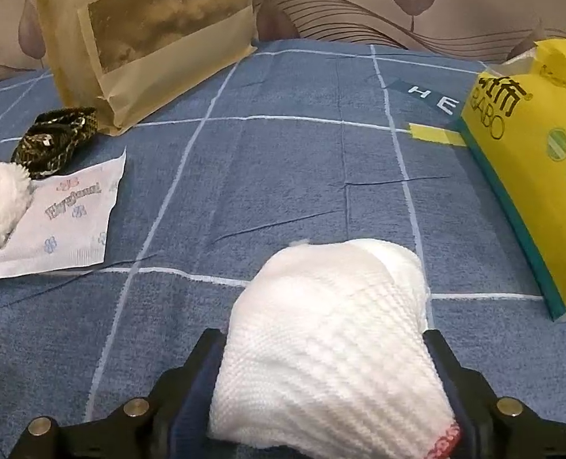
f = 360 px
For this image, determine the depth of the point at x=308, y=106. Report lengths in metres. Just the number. 0.231
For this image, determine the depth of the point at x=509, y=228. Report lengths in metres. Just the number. 0.159
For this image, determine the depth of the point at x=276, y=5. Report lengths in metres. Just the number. 0.309
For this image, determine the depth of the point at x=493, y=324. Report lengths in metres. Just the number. 0.124
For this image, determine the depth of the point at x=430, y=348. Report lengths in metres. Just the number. 0.089
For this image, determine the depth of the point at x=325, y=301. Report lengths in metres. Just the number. 0.096
